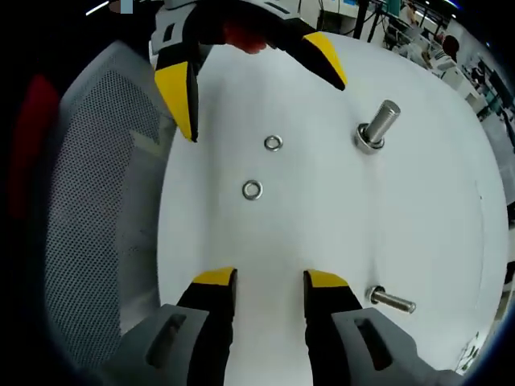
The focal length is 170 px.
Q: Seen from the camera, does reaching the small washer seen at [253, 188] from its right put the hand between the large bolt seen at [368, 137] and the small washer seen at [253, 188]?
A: yes
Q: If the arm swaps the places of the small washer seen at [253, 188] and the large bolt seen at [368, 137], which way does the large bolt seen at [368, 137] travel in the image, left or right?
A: left
